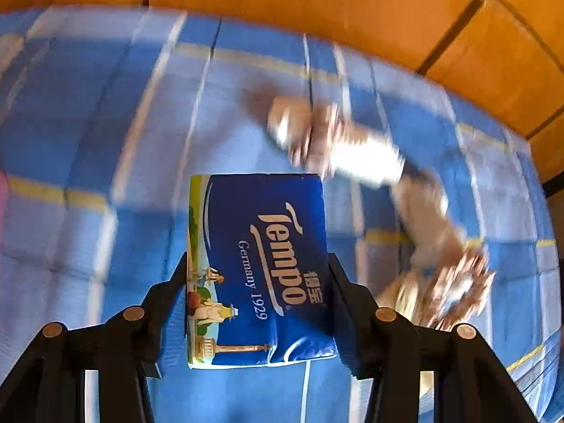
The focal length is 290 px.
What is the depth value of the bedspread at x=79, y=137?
18.3 centimeters
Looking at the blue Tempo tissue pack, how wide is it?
4.9 centimeters
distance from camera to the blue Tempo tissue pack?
9.5 centimeters
